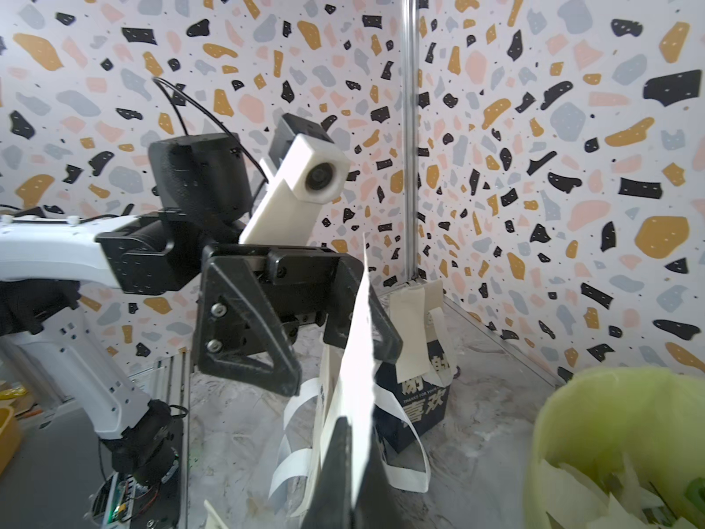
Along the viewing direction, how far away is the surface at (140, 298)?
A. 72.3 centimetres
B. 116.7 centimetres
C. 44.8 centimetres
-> A
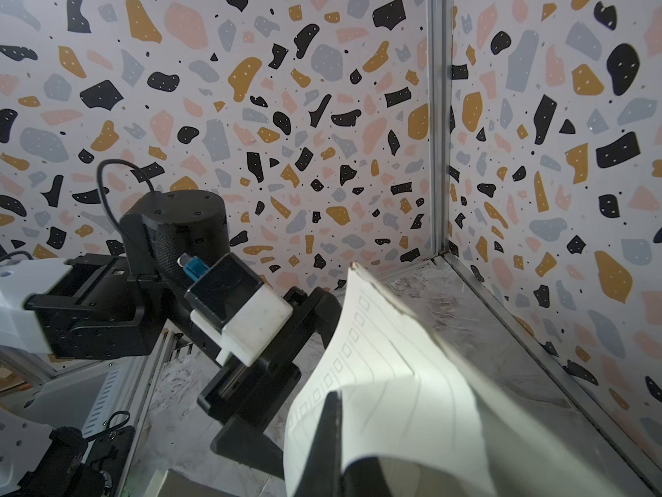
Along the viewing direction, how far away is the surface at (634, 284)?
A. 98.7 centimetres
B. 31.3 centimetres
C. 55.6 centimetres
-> B
